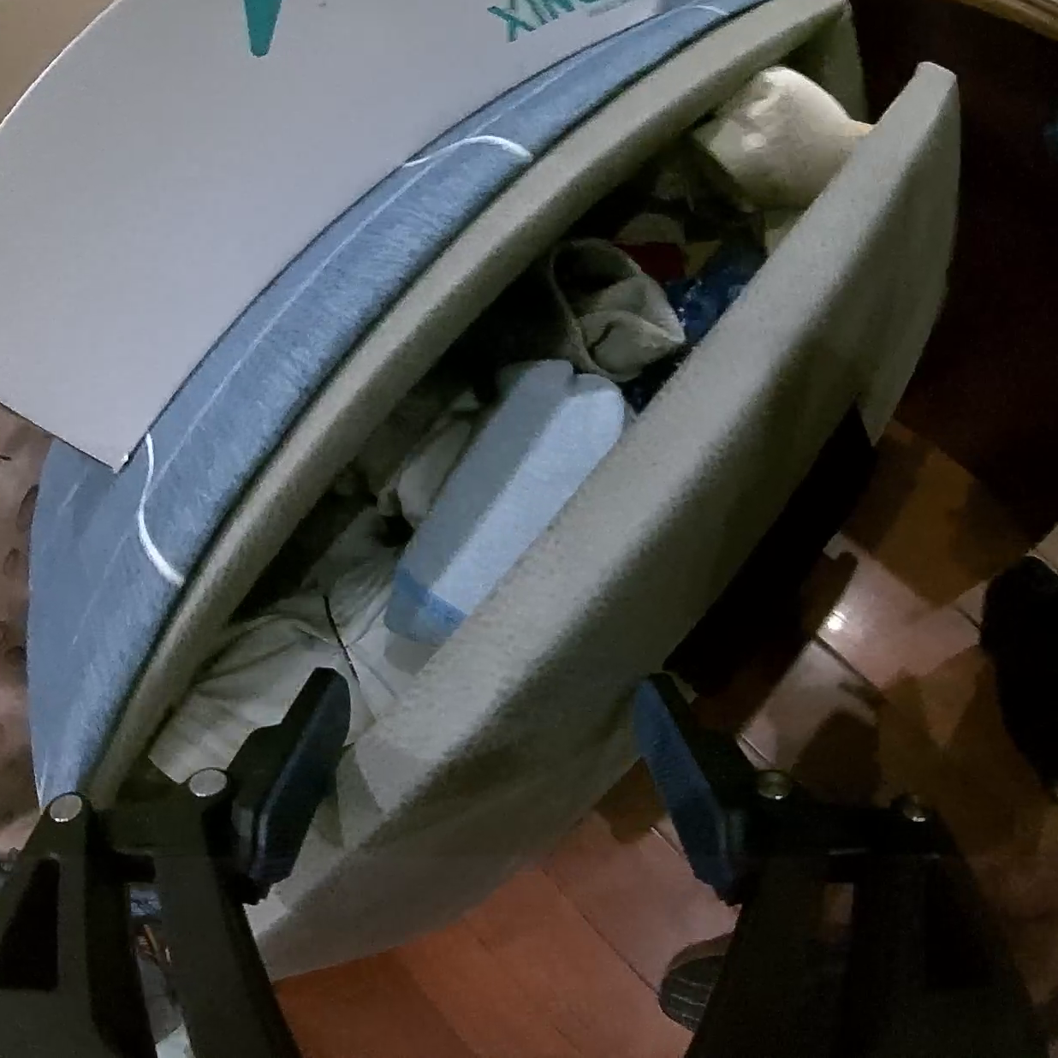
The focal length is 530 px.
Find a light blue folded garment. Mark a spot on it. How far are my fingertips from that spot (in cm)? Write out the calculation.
Where the fingertips would meet: at (492, 671), depth ≈ 13.1 cm
Light blue folded garment: at (508, 502), depth ≈ 14.9 cm
Forward = object depth - fingertip depth = 14.9 - 13.1 = 1.8 cm
Right of the fingertips ≈ 0.5 cm
Down from the fingertips ≈ -4.4 cm
Distance = √(forward² + right² + down²) = √(1.8² + 0.5² + (-4.4)²) = 4.8 cm
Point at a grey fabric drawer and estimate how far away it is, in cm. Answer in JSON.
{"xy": [740, 424], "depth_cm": 7.3}
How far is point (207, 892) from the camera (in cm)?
4.8
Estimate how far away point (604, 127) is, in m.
0.103
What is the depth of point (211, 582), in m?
0.102
